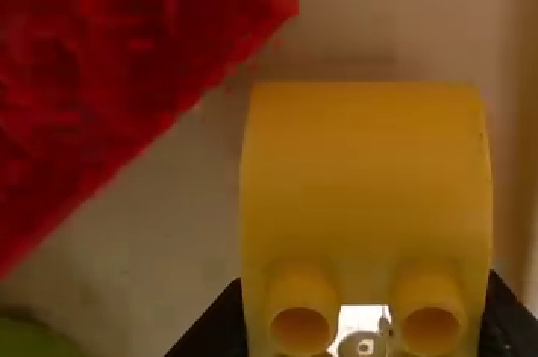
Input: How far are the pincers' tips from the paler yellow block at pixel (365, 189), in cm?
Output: 3.0 cm
